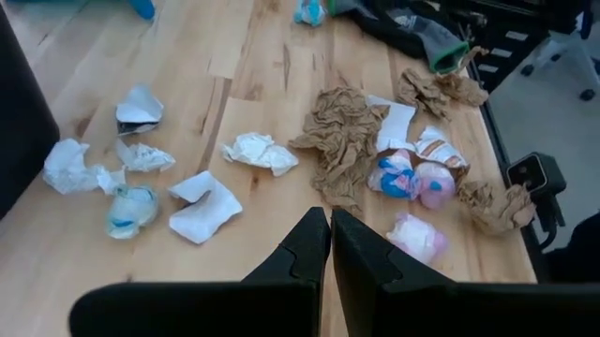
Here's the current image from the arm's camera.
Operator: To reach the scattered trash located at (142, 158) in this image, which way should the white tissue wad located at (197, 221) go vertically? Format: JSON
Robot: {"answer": "up"}
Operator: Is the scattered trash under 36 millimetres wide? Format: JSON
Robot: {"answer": true}
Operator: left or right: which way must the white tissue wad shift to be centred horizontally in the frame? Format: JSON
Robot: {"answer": "right"}
